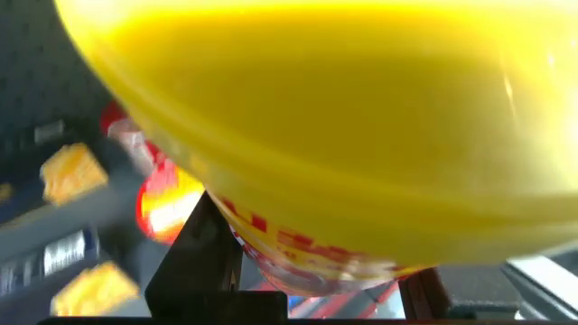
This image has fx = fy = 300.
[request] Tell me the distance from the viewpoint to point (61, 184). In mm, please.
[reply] In camera coordinates, point (61, 184) has a depth of 370 mm.
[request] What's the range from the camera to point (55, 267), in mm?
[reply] The distance from the camera to point (55, 267) is 226 mm.
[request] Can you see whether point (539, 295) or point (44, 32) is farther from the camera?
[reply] Between point (44, 32) and point (539, 295), the one that lies farther from the camera is point (539, 295).
